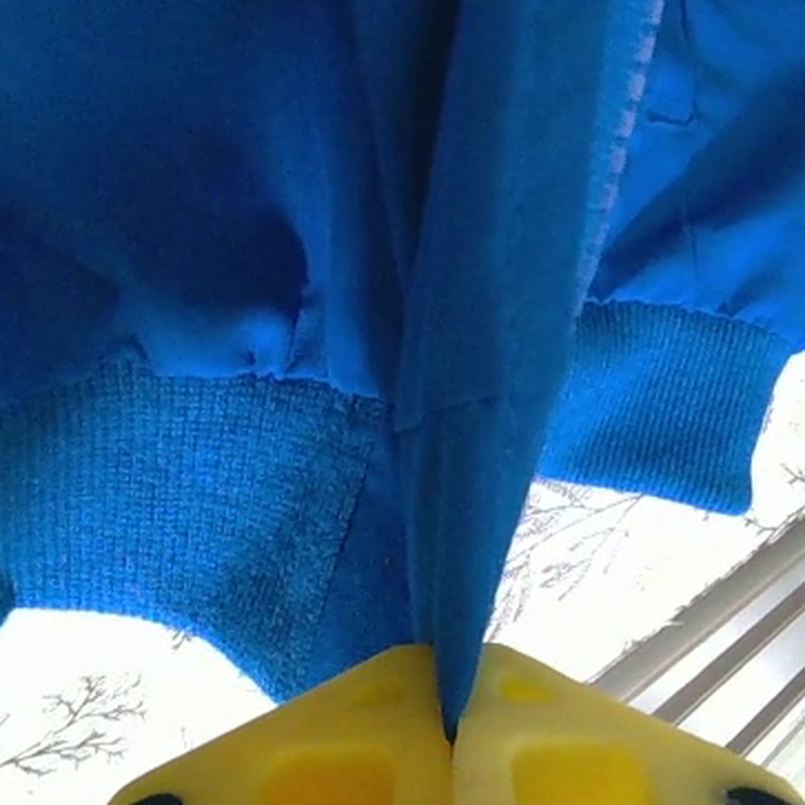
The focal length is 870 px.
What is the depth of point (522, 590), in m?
0.209
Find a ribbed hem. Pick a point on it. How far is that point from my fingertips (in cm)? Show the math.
Where the fingertips would meet: pixel (456, 694), depth ≈ 9.4 cm
Ribbed hem: pixel (661, 411), depth ≈ 20.6 cm
Ahead = object depth - fingertip depth = 20.6 - 9.4 = 11.2 cm
Right of the fingertips ≈ 5.1 cm
Down from the fingertips ≈ -2.7 cm
Straight-line distance = √(ahead² + right² + down²) = √(11.2² + 5.1² + (-2.7)²) = 12.6 cm
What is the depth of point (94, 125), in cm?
12.7
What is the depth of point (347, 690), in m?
0.081
